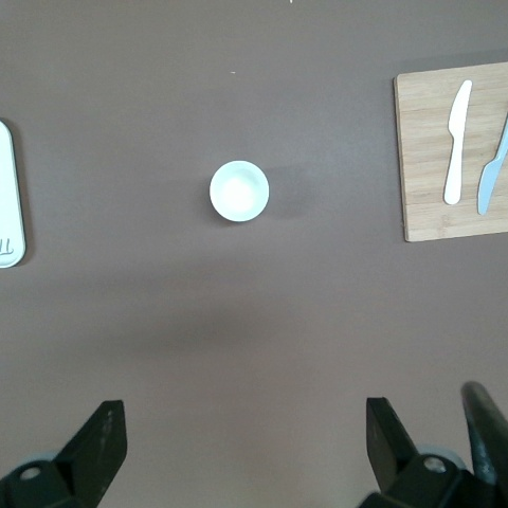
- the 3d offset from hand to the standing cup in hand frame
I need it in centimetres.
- 2.8 centimetres left; 10.2 centimetres up; 40.5 centimetres forward
